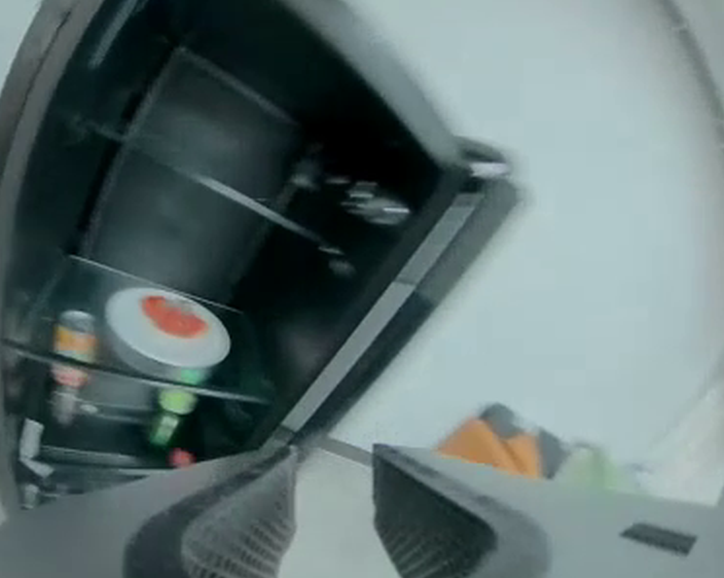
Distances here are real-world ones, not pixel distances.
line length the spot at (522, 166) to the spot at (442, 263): 89.8 centimeters
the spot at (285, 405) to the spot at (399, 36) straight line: 99.0 centimeters
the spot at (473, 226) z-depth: 27.8 centimeters
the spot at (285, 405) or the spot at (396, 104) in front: The spot at (396, 104)
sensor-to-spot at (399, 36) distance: 71.8 centimeters
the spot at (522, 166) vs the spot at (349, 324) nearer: The spot at (349, 324)
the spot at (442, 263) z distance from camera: 28.6 centimeters
